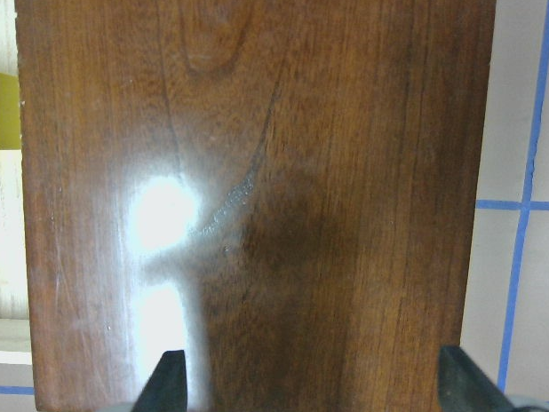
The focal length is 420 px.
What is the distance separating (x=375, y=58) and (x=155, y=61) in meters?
0.119

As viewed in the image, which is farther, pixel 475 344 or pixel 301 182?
pixel 475 344

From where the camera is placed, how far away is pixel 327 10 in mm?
221

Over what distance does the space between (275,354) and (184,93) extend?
16.3 centimetres

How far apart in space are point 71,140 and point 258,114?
10.6cm

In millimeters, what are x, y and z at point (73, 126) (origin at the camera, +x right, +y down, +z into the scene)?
(-112, -44, 234)

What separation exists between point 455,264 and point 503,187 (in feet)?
0.865

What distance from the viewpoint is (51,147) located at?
0.236 m

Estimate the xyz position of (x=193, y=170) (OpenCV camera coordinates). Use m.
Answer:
(-0.046, -0.020, 0.237)

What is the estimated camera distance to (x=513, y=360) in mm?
501

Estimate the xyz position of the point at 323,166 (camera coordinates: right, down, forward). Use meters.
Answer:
(0.028, -0.022, 0.236)

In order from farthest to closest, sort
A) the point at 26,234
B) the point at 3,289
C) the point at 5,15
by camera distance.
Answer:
the point at 3,289 > the point at 5,15 > the point at 26,234

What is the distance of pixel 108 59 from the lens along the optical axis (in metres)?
0.227

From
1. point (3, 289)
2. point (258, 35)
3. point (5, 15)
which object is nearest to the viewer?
point (258, 35)

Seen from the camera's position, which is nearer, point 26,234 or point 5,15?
point 26,234

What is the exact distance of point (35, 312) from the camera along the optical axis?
0.251m

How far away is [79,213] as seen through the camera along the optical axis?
24.2 cm

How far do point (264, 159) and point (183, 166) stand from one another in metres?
0.046

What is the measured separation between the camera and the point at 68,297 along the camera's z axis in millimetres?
249

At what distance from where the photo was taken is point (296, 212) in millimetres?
240

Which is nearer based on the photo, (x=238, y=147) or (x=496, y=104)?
(x=238, y=147)

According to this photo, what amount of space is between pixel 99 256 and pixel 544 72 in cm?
45.9

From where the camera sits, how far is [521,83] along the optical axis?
43.1 cm
